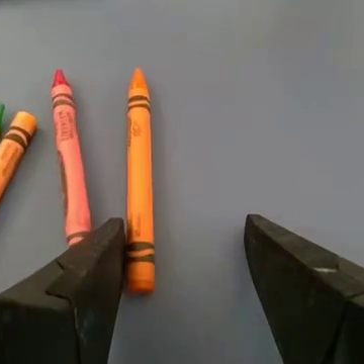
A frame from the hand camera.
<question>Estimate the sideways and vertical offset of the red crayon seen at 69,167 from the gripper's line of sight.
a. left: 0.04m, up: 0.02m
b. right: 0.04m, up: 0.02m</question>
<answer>a</answer>
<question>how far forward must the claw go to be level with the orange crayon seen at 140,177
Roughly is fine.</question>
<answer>0.01m</answer>
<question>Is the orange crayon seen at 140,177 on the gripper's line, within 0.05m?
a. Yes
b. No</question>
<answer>a</answer>
